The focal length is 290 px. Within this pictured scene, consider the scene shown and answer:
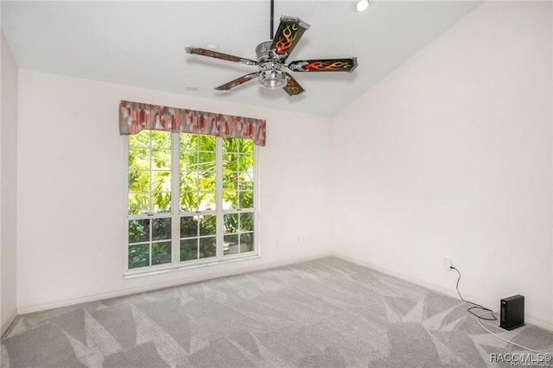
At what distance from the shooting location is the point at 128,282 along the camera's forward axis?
3.58 metres

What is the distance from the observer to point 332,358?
2301mm

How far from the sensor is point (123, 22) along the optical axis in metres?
2.67

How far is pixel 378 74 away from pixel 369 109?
0.57 m

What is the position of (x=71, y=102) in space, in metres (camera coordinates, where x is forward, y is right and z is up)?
(3.26, -2.34, 0.93)

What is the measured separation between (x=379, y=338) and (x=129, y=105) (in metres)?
3.72

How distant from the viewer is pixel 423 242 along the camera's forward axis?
151 inches

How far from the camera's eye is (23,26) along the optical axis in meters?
2.57

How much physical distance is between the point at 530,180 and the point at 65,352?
453 cm

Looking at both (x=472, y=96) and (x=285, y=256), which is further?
(x=285, y=256)

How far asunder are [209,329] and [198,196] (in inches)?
76.2

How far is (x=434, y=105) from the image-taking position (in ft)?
12.1

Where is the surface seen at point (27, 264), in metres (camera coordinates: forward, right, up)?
(3.05, -2.66, -0.86)

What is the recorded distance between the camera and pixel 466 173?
11.0 feet

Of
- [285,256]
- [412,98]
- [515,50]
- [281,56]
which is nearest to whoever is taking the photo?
[281,56]

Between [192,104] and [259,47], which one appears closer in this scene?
[259,47]

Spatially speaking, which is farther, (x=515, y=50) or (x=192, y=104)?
(x=192, y=104)

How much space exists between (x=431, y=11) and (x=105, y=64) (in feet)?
12.1

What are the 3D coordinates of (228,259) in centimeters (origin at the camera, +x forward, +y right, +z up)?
(433, -73, -115)

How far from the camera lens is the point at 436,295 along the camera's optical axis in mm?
3494

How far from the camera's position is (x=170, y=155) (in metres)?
3.94

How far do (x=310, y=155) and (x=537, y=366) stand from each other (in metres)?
3.80

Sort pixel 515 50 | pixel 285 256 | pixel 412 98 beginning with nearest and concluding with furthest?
pixel 515 50, pixel 412 98, pixel 285 256
